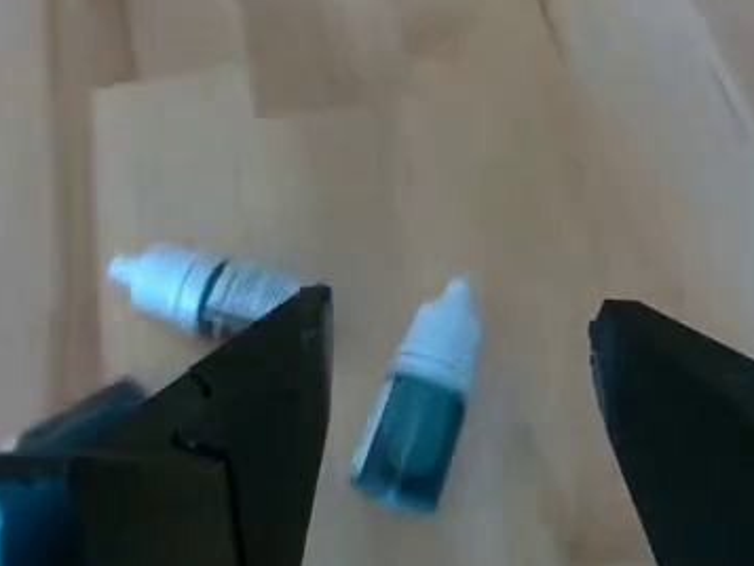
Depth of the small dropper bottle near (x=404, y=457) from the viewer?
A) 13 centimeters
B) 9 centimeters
A

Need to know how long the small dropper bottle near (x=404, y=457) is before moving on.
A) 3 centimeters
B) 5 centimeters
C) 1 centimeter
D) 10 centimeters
B

